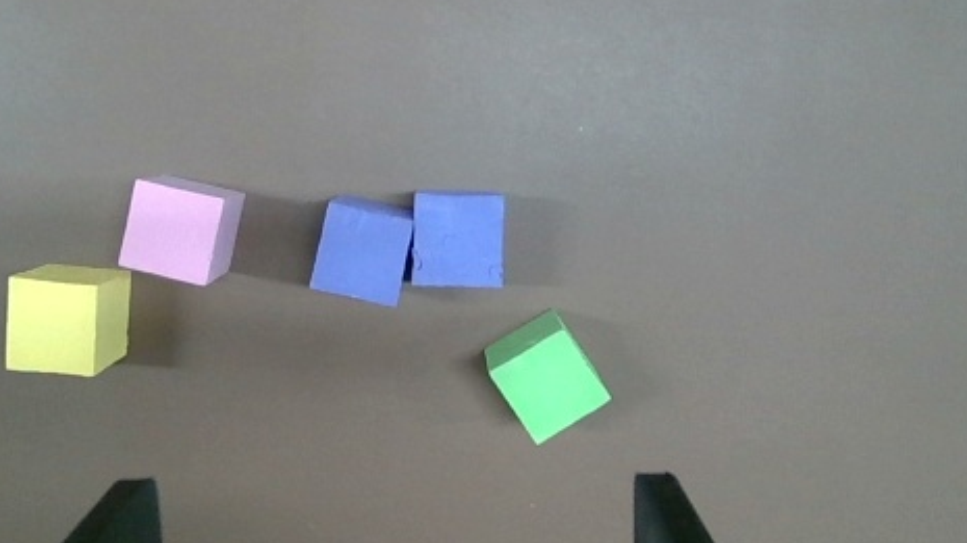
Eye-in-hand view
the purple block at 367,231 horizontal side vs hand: Left.
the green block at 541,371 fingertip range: 382 mm.
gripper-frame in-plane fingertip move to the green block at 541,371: 74 mm to the right, 101 mm down.
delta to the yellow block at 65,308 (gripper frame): 241 mm to the left, 59 mm down, 363 mm forward.
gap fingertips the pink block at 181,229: 395 mm.
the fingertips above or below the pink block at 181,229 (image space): Below.
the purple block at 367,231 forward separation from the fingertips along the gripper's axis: 364 mm.
